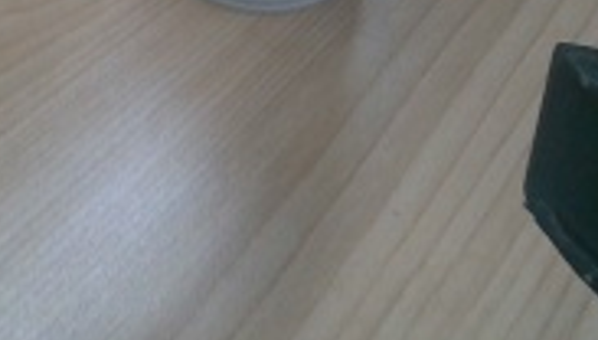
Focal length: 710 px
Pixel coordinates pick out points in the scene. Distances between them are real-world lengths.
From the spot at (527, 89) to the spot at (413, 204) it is 0.052 metres.
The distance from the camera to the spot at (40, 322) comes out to 0.174 metres.
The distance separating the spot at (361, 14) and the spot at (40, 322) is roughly 0.130 metres.
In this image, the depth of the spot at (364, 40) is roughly 0.220 metres.
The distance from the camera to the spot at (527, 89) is 0.220 metres.
